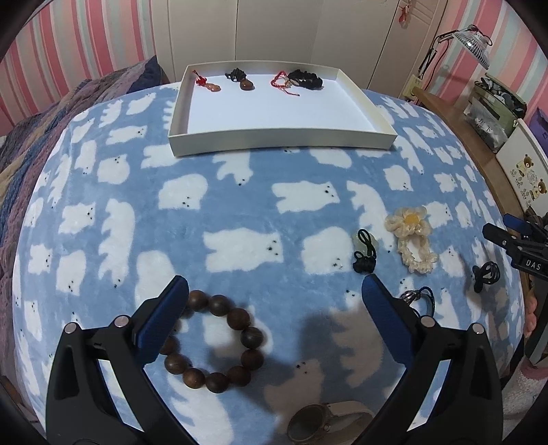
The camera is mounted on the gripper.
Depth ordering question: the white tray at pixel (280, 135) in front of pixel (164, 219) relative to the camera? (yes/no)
no
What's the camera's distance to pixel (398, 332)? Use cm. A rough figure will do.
7 centimetres
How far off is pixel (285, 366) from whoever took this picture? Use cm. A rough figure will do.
15 centimetres
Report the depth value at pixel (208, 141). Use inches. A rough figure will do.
9 inches
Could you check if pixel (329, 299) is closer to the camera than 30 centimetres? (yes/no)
yes
